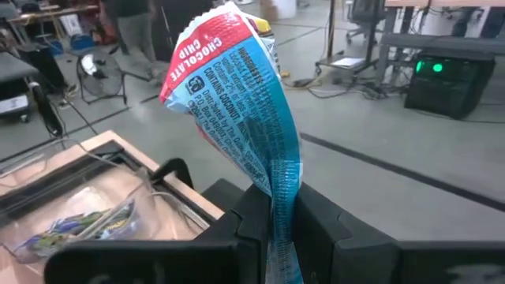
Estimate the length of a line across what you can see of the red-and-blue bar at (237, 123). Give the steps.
Physical size ~ 8.8 cm
Edges: (191, 22), (297, 255)
Apparent size = sqrt((297 - 191)**2 + (255 - 22)**2) = 256 px
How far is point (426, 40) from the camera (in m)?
2.120
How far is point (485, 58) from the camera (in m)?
1.809
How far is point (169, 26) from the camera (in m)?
3.025
